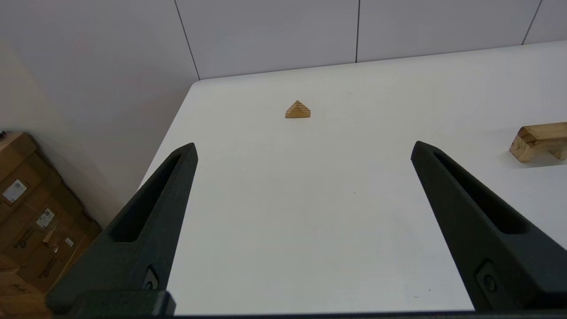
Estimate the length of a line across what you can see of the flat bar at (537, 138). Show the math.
True size ≈ 4.1 cm
Endpoints: (537, 124), (539, 155)
Size in the image = √((539 − 537)² + (155 − 124)²) = 31 px
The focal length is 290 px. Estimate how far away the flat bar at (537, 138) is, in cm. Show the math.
Depth = focal length × true size ÷ size in the image = 290 × 4.1 ÷ 31 = 38.4 cm
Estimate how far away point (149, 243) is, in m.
0.07
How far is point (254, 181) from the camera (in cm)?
42.5
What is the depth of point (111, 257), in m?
0.07
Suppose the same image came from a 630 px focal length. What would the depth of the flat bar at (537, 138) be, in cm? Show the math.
Depth = focal length × true size ÷ size in the image = 630 × 4.1 ÷ 31 = 83.3 cm
